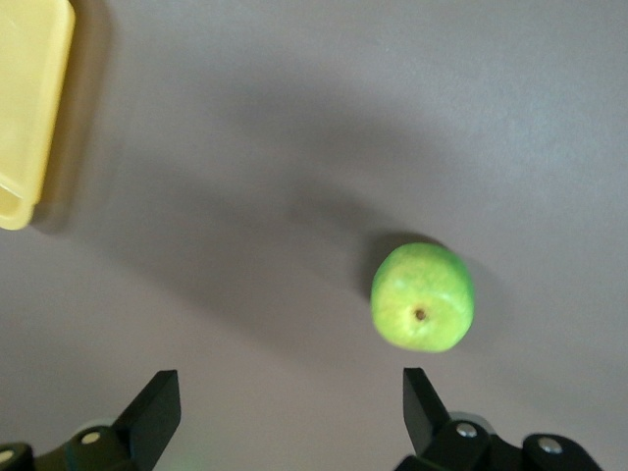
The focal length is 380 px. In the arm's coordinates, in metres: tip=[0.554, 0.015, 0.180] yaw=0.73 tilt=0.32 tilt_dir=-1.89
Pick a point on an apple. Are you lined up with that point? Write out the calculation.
Apple: at (422, 289)
Going straight down, the gripper lands at: (360, 249)
Offset right in the picture: about 0.054 m
Offset up in the picture: about -0.004 m
Picture right, in the arm's axes = (cos(yaw), sin(yaw)) = (cos(0.73), sin(0.73)) = (0.745, 0.667)
Picture up, in the arm's axes = (-sin(yaw), cos(yaw)) = (-0.667, 0.745)
Move = offset right * picture right + offset up * picture up = 0.054 * (0.745, 0.667) + (-0.004) * (-0.667, 0.745) = (0.043, 0.033) m
New position = tip + move = (0.554, 0.015) + (0.043, 0.033) = (0.597, 0.048) m
Distance to move = sqrt(0.043^2 + 0.033^2) = 0.054 m
Lined up (within 0.02 m)? 0.054 >= 0.02, so no
